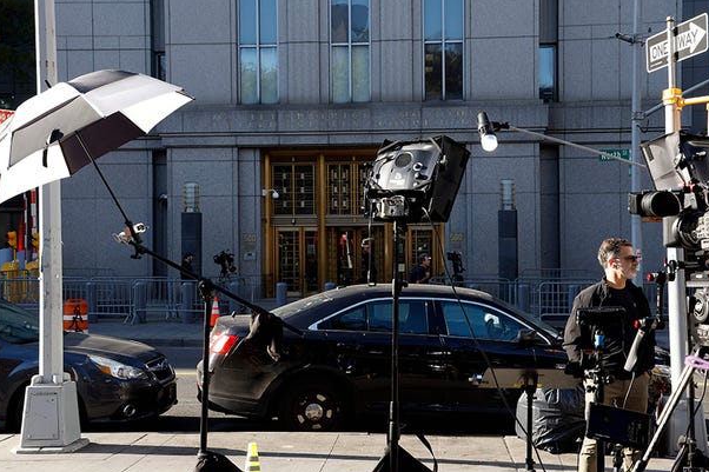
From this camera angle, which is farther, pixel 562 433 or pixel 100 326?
pixel 100 326

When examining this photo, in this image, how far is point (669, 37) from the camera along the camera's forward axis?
27.3ft

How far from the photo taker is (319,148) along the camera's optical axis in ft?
86.5

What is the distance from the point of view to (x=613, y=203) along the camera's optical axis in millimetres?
26078

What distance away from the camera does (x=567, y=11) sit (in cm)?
2670

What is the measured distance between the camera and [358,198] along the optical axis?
87.6 ft

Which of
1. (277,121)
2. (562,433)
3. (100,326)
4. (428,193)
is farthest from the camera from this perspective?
(277,121)

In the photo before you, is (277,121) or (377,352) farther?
(277,121)

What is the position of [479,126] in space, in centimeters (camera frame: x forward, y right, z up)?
(1502, 219, 191)

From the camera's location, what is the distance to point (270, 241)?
1050 inches

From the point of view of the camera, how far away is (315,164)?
88.5 ft

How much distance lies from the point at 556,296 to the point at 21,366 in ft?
45.3

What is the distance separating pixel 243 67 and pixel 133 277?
7.21 metres

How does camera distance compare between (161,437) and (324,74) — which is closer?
(161,437)

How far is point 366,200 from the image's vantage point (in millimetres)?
5453

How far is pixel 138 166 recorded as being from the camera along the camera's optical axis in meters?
27.3

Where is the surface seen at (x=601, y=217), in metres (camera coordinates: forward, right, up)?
(26.16, 7.50, 0.57)

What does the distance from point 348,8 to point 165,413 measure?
18.2m

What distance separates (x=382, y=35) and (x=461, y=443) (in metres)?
19.4

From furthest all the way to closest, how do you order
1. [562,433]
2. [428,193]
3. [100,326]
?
[100,326] → [562,433] → [428,193]

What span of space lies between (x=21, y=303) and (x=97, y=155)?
16.7 meters

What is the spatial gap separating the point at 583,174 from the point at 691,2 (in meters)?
7.67

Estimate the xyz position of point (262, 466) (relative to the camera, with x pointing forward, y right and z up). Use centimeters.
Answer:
(684, -73, -183)
